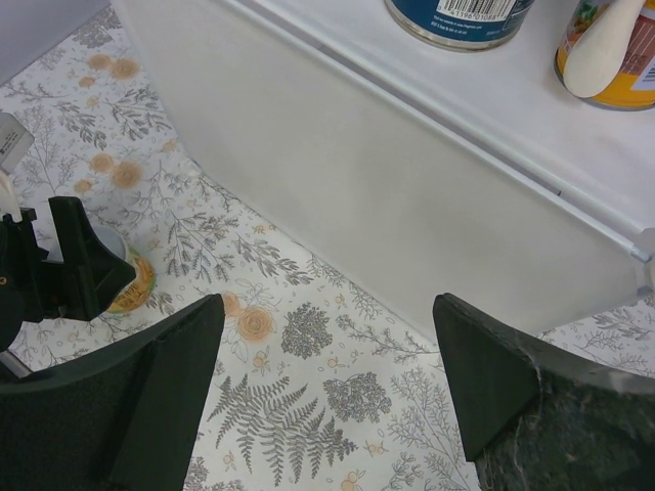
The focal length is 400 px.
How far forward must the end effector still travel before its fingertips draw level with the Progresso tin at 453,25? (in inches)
Only counting the approach direction, the Progresso tin at 453,25 is forward of the fingertip plane by 5.5 in.

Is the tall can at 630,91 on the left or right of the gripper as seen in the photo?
To grasp the tall can at 630,91, the jaws have to slide right.

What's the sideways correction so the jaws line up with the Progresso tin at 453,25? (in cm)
The sideways correction needed to align the end effector with the Progresso tin at 453,25 is 6.4 cm to the right.

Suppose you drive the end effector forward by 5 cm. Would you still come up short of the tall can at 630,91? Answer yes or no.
yes

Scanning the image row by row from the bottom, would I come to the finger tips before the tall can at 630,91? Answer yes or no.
Yes.

